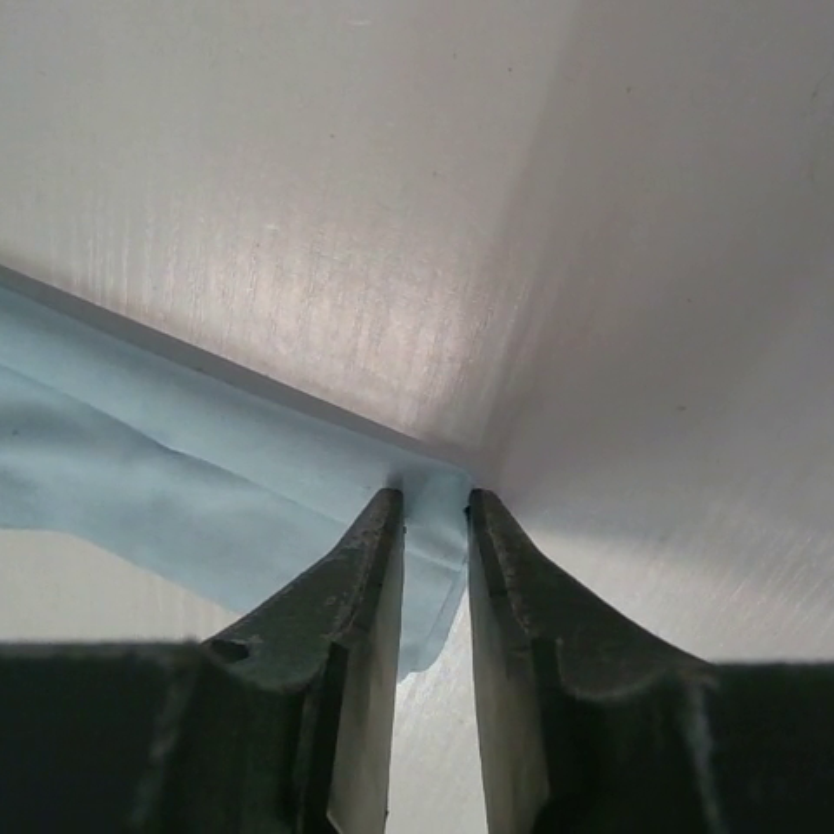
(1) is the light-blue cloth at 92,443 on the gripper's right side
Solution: no
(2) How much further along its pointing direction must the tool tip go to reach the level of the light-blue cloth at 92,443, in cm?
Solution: 2.4cm
